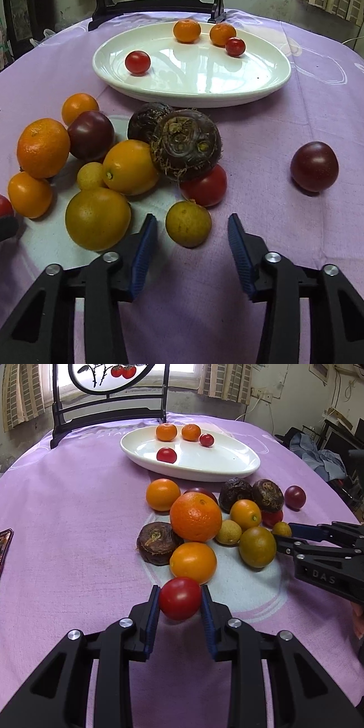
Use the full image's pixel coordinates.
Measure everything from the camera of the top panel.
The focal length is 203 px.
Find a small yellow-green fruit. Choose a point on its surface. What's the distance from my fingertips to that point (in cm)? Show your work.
Where the fingertips would meet: at (194, 223), depth ≈ 12.9 cm
Small yellow-green fruit: at (188, 228), depth ≈ 10.7 cm
Forward = object depth − fingertip depth = 10.7 − 12.9 = -2.2 cm
Right of the fingertips ≈ -0.3 cm
Down from the fingertips ≈ -0.3 cm
Distance = √(forward² + right² + down²) = √((-2.2)² + (-0.3)² + (-0.3)²) = 2.2 cm
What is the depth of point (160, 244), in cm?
12.1
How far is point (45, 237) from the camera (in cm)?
11.4
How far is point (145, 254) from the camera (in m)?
0.089
